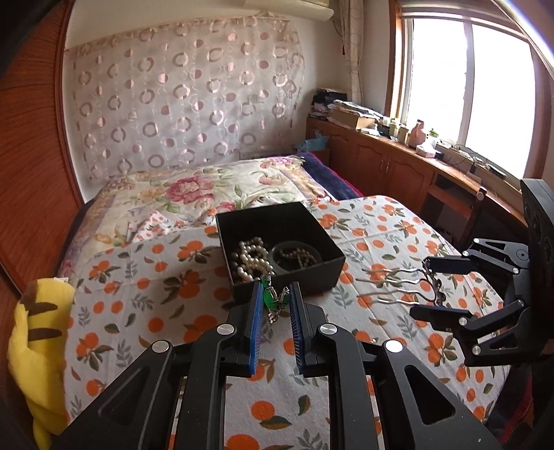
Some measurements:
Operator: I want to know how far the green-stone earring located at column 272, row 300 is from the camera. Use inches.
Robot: 5.0 in
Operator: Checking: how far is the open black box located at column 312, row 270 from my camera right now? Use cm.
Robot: 21.7 cm
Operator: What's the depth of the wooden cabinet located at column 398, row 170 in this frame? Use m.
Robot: 1.277 m
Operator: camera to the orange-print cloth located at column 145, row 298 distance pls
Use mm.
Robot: 231 mm
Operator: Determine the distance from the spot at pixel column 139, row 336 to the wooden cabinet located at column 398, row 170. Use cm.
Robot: 160.0 cm
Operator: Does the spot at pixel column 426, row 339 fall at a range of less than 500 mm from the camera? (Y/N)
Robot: Y
